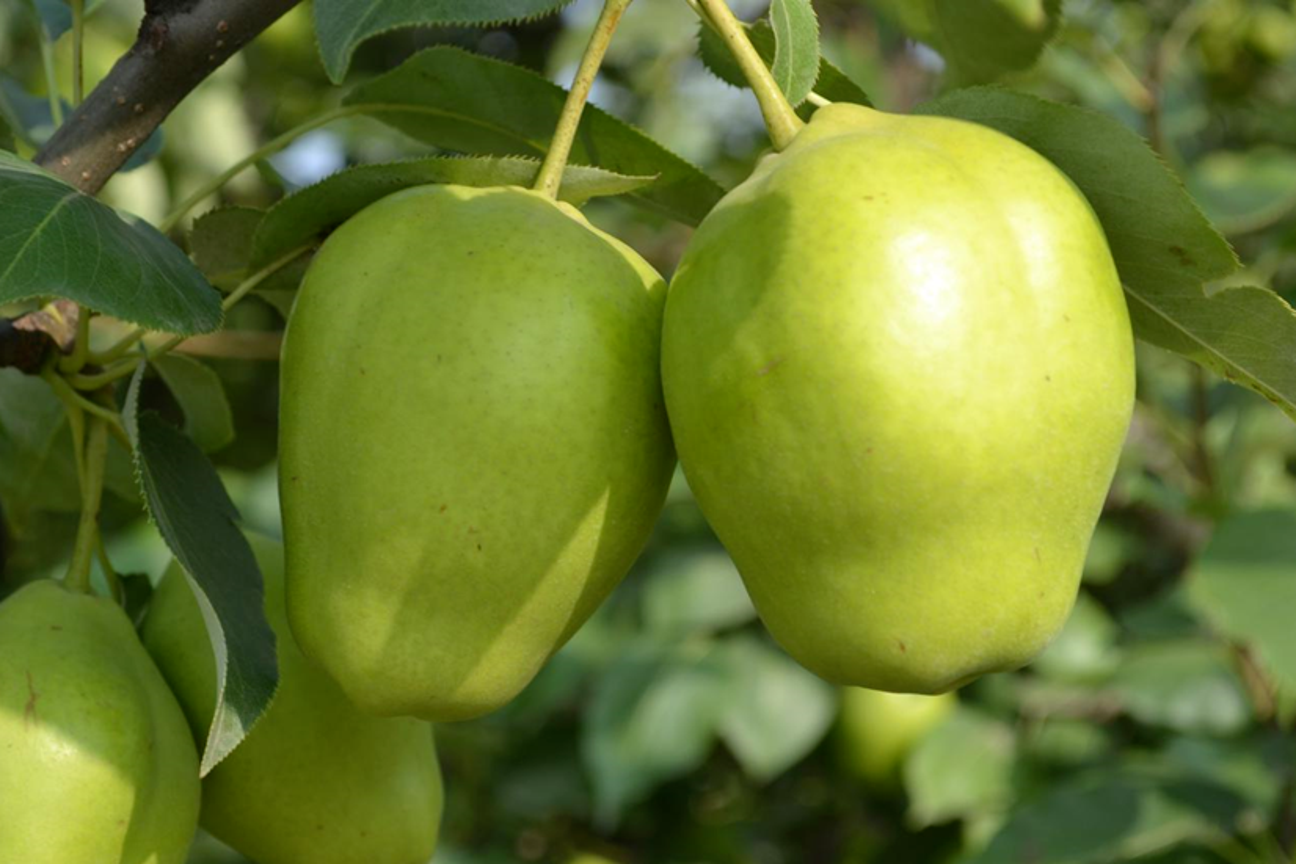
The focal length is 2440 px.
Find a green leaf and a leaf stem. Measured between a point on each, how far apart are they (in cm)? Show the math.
Green leaf: pixel (209, 571), depth ≈ 41.3 cm
Leaf stem: pixel (176, 339), depth ≈ 42.4 cm
Offset across the image ≈ 4.0 cm
Depth offset = 42.4 - 41.3 = 1.1 cm
Total distance = sqrt(offset across the image^2 + depth offset^2) = sqrt(4.0^2 + 1.1^2) = 4.1 cm
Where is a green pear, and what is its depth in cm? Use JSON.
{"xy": [902, 392], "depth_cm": 36.1}
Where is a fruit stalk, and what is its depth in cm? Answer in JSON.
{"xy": [88, 507], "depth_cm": 44.2}
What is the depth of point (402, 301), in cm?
38.3
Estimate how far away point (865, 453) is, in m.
0.363
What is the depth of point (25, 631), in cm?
41.1
